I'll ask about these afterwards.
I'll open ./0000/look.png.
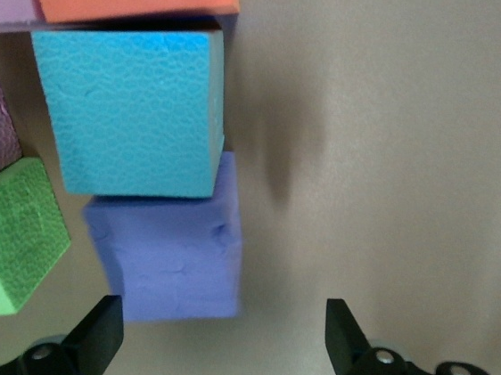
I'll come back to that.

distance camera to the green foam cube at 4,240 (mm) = 161
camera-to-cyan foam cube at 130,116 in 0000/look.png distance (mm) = 120
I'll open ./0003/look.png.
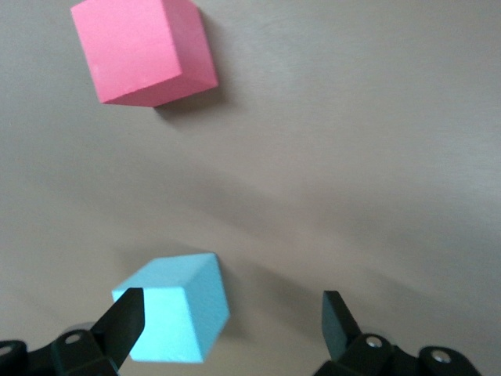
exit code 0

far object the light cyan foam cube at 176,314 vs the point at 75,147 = point at 75,147
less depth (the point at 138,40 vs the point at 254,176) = point at 138,40
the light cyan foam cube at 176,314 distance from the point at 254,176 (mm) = 115
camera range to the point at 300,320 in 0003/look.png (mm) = 253
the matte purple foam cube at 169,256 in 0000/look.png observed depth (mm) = 144
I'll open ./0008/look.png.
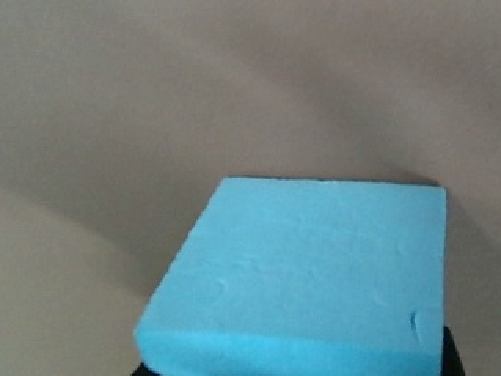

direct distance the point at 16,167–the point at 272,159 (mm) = 80
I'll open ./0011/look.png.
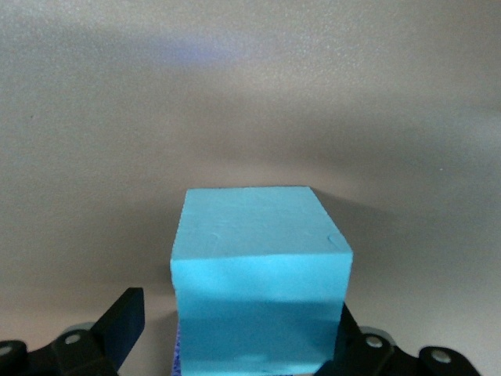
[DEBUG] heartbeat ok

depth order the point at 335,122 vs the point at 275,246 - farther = point at 335,122
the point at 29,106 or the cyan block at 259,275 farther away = point at 29,106
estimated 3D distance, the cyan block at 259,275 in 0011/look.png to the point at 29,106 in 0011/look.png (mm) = 117
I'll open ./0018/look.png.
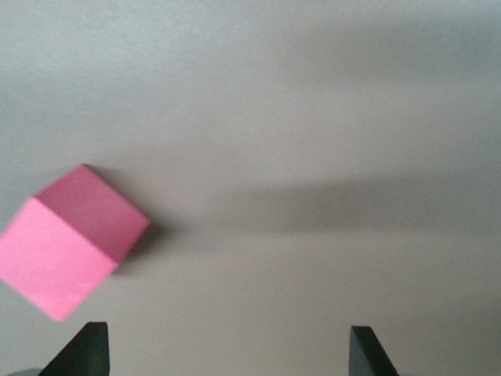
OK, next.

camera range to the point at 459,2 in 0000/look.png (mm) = 155
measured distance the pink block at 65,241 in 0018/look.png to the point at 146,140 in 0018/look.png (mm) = 80
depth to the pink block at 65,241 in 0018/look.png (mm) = 229
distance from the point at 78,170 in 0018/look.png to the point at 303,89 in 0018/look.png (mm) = 152
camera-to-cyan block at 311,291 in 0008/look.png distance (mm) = 131
